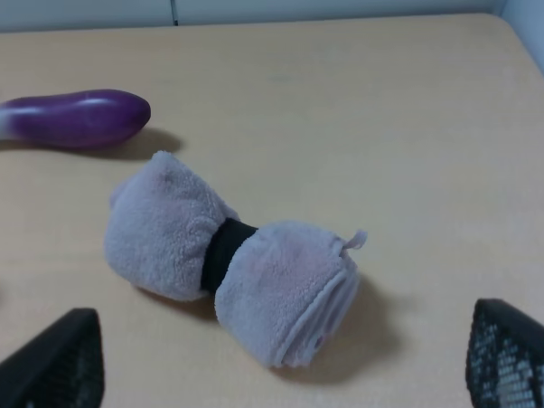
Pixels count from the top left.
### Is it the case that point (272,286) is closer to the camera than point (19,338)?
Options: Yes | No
Yes

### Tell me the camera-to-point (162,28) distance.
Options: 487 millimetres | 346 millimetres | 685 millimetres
685 millimetres

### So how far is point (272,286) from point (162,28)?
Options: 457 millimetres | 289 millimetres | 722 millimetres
457 millimetres

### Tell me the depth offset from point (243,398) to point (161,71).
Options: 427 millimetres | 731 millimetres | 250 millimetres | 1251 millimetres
250 millimetres

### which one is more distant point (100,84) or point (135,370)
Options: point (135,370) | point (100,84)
point (100,84)

